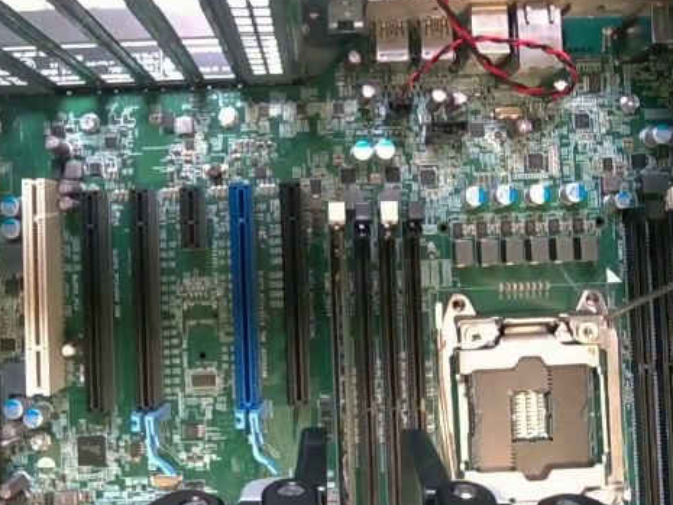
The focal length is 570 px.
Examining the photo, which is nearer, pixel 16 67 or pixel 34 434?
pixel 16 67

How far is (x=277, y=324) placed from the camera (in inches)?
9.32

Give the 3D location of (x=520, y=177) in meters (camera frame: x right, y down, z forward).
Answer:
(0.077, -0.032, 0.240)

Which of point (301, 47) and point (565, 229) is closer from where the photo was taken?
point (301, 47)

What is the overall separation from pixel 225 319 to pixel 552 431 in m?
0.143

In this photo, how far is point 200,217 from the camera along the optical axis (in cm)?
23.0

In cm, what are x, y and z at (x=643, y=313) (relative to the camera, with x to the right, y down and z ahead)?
(12.6, 2.5, 23.8)

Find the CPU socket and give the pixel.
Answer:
[531, 405]

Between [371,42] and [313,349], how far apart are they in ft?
0.425

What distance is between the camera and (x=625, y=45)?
235 millimetres

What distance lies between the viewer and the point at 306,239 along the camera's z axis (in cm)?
23.6

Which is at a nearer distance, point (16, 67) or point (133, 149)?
point (16, 67)

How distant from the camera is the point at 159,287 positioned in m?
0.234

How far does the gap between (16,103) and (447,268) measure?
0.194 meters

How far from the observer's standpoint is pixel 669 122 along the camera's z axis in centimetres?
24.2

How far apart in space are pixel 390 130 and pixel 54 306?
15.4cm

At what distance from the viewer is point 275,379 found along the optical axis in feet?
0.777

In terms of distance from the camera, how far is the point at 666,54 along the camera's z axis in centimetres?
24.2
